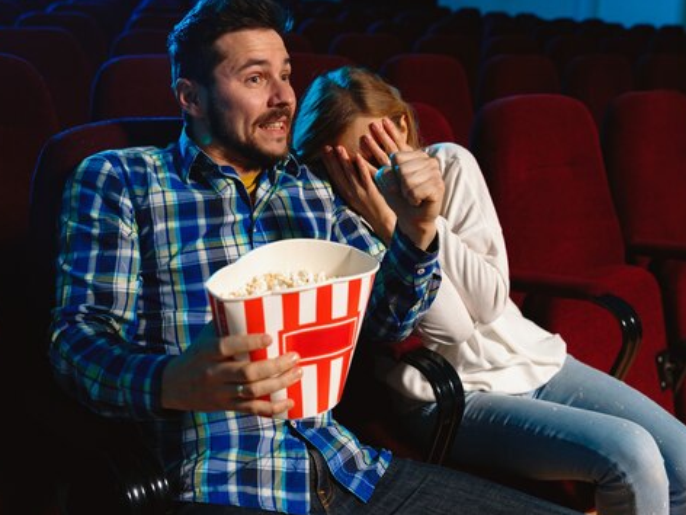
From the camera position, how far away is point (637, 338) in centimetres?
178

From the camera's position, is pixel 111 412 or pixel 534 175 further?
pixel 534 175

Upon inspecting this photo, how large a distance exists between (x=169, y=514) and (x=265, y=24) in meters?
0.72

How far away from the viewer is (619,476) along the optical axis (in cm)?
140

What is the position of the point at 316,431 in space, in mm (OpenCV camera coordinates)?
(-37, 241, 1281)

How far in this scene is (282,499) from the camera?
118 cm

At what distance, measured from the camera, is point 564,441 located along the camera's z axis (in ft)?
4.76

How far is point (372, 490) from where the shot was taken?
127 cm

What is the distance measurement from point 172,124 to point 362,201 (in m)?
0.38

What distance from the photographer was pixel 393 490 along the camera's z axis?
1284mm

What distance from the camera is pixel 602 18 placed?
1175 cm

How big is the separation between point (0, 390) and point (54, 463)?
16 centimetres

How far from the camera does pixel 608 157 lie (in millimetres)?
2491

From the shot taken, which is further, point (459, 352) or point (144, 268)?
point (459, 352)

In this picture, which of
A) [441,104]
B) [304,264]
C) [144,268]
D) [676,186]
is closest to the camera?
[304,264]

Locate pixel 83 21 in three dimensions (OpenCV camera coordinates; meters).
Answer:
(-1.21, -1.10, 4.25)

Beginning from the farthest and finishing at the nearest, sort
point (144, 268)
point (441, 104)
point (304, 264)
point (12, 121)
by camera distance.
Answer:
1. point (441, 104)
2. point (12, 121)
3. point (144, 268)
4. point (304, 264)

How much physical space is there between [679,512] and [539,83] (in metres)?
2.61

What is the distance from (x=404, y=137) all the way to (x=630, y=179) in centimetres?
112

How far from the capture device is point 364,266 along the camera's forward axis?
1023 mm

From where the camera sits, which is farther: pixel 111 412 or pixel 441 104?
pixel 441 104

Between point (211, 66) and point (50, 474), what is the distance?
627 millimetres

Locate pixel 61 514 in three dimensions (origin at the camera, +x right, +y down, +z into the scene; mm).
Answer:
(-377, 344, 1228)
